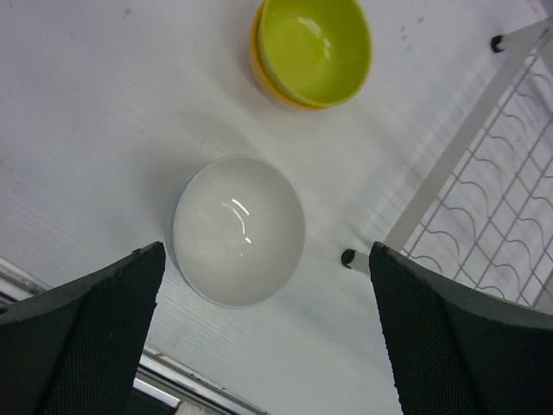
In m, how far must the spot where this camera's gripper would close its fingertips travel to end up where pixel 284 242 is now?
0.180

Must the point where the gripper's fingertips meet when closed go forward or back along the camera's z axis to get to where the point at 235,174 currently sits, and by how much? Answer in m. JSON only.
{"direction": "forward", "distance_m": 0.171}

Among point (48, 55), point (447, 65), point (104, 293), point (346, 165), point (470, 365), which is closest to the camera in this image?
point (470, 365)

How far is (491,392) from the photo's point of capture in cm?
6.8

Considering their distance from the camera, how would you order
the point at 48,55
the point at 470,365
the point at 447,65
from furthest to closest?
1. the point at 447,65
2. the point at 48,55
3. the point at 470,365

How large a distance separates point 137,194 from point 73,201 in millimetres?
53

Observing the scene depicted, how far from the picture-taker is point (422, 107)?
43.5 centimetres

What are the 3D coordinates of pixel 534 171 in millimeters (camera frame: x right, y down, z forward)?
(349, -53, 460)

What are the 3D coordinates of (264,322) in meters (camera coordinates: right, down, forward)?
(-0.019, 0.124, 0.370)

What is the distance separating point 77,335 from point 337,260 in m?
0.338

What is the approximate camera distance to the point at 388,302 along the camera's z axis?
126 mm

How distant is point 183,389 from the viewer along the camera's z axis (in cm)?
33.9

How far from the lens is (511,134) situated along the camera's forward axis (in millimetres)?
437

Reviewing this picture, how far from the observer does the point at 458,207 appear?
1.333ft

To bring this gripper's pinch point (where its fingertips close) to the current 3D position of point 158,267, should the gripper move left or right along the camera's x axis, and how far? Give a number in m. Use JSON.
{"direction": "left", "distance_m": 0.045}

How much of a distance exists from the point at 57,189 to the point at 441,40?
18.90 inches

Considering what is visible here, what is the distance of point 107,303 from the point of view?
10.1cm

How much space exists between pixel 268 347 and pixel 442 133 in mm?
354

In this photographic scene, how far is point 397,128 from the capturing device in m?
0.423

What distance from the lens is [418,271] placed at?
0.111 meters

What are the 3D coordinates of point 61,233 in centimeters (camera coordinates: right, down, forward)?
(-19.2, 2.0, 29.1)

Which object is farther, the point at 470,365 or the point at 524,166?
the point at 524,166

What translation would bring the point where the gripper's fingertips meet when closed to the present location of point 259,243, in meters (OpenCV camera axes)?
(-0.016, 0.011, 0.213)

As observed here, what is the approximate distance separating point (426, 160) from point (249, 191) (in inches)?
9.80

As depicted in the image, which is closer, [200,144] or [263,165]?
[263,165]

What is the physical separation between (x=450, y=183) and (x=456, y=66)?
17.8cm

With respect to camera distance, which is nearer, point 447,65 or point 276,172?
point 276,172
